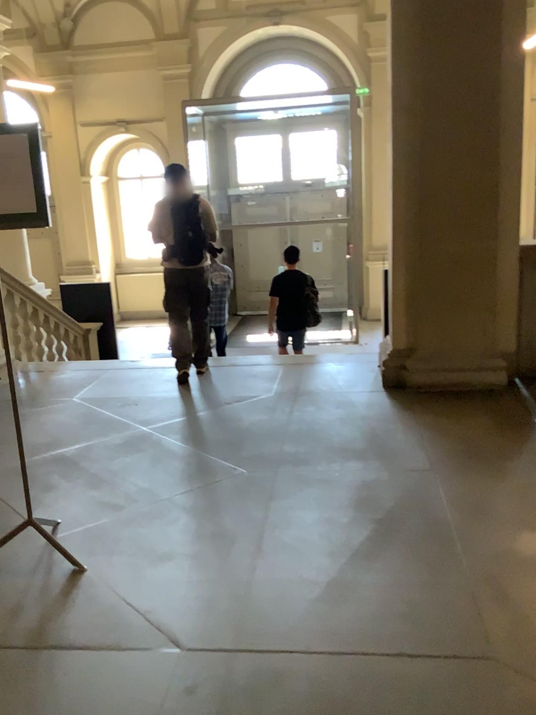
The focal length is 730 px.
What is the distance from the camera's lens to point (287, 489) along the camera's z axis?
3.76 metres

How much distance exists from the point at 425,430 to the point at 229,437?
1238 millimetres

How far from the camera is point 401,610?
262 centimetres

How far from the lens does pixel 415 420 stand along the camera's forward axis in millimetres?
4806

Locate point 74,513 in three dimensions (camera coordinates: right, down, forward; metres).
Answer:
(-0.96, 0.78, 3.58)

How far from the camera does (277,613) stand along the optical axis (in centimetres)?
263

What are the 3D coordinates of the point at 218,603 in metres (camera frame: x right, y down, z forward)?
(-0.18, 0.93, 2.72)

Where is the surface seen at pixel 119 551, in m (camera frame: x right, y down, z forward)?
(-0.66, 0.86, 3.18)

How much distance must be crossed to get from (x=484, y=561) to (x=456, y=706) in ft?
2.98

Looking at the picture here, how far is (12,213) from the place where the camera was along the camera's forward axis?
9.61 feet

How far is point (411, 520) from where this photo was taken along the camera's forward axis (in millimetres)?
3333

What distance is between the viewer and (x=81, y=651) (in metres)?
2.47

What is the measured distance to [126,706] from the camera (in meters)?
2.17

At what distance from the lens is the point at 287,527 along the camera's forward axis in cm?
333

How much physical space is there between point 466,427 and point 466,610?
215 cm

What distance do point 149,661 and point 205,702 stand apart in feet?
0.98
